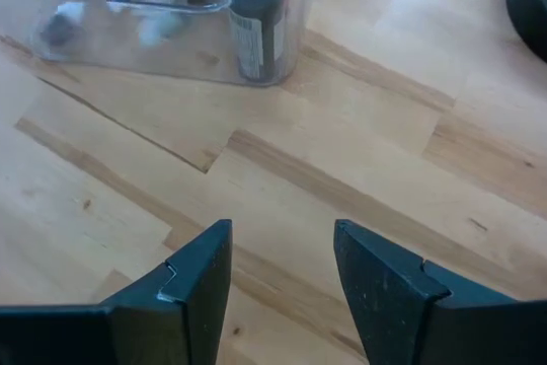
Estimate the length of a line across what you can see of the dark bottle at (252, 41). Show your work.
True size ≈ 3.3 cm
Endpoints: (234, 41), (284, 41)
Size in the image = 284 - 234 = 50 px
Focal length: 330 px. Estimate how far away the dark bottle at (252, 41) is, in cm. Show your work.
Depth = focal length · true size / size in the image = 330 · 3.3 / 50 = 21.8 cm
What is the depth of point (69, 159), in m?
0.249
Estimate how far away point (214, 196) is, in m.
0.237
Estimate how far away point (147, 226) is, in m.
0.233
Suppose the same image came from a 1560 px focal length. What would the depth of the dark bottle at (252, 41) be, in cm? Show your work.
Depth = focal length · true size / size in the image = 1560 · 3.3 / 50 = 103.0 cm
